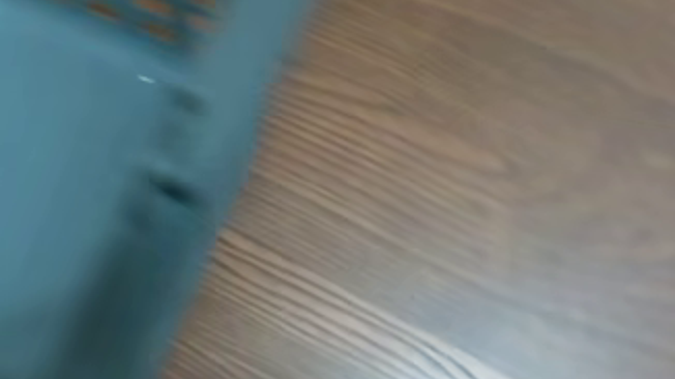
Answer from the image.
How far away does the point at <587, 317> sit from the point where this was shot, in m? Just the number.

0.415

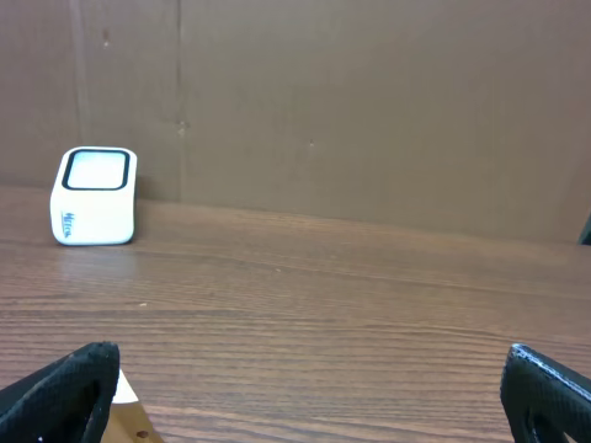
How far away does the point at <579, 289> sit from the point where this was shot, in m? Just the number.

0.527

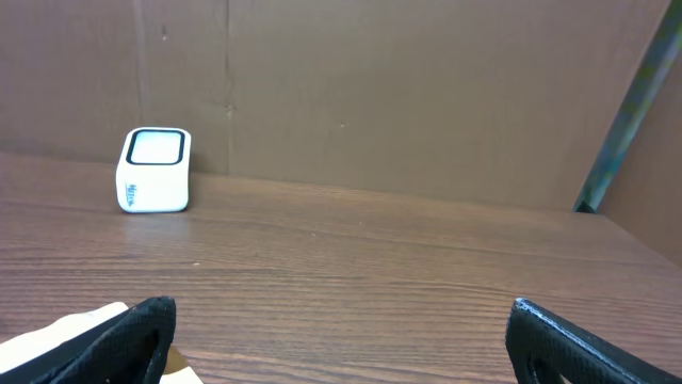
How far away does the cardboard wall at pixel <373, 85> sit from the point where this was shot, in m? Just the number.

0.591

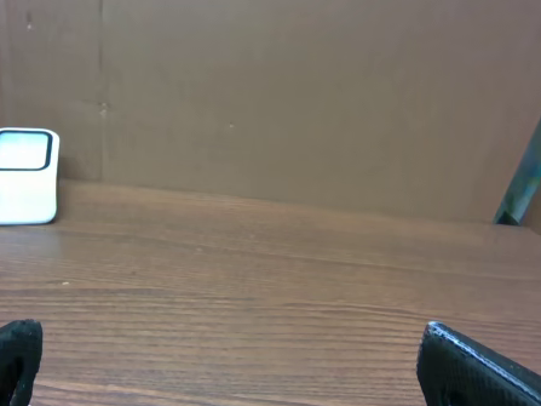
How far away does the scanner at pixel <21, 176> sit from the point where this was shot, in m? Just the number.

0.447

